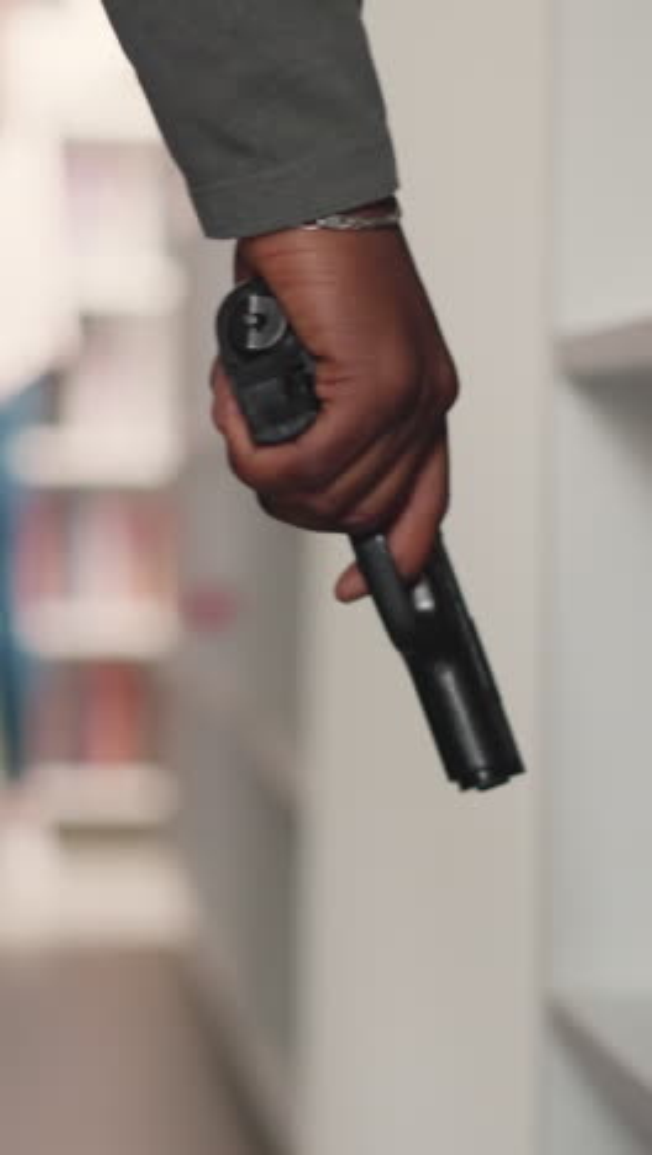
From where the picture was taken, the black pistol is about 1.25 m away.
Going straight from the black pistol at 396,600 to the point at 591,292 covers 0.19 m.
The photo places the point at 500,329 at a depth of 1.62 m.
Checking the point at 591,292 against the point at 314,336, the farther from the camera turns out to be the point at 591,292.
In the real scene, the point at 500,329 and the point at 650,902 are separated by 0.31 m, point to point.
The estimated depth of the point at 650,902 from the camera is 1.41 m.
